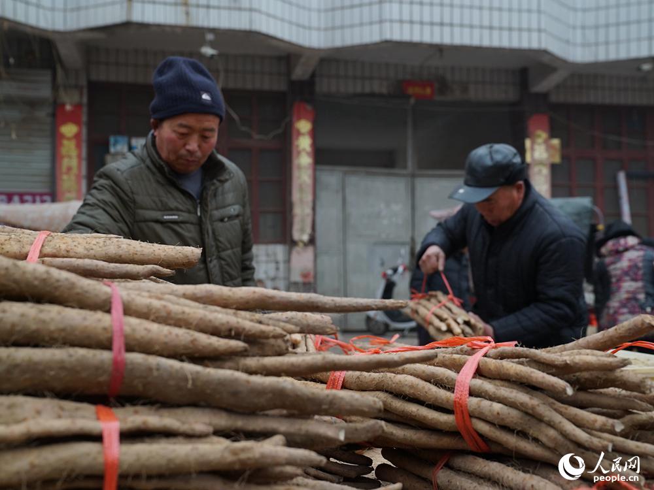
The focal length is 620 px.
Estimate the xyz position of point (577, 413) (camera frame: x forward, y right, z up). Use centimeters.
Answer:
(149, 60, -41)

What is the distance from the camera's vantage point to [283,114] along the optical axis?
398 inches

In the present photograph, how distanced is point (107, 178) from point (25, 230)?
118cm

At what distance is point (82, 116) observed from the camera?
925cm

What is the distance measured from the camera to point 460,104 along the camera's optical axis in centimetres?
1087

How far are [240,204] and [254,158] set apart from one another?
22.5ft

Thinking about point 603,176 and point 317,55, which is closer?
point 317,55

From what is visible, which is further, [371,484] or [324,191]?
[324,191]

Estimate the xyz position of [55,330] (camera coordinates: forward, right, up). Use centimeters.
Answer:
(119, -53, -17)

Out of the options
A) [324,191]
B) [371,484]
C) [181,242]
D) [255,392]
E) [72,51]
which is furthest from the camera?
[324,191]

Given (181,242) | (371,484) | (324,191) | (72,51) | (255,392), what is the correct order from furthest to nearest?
1. (324,191)
2. (72,51)
3. (181,242)
4. (371,484)
5. (255,392)

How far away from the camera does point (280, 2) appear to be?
28.5 ft

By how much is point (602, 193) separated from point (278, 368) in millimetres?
11212

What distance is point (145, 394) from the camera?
48.7 inches

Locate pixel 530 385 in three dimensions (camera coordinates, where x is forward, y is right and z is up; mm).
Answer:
(1583, 522, -360)

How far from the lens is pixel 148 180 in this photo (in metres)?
2.86

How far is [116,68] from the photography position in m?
9.42

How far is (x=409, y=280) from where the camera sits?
34.5 ft

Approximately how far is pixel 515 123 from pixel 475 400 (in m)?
10.2

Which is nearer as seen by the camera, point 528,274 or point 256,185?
point 528,274

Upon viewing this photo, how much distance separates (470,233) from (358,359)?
2508 mm

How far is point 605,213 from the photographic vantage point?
37.1 feet

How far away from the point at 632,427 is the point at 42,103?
9470mm
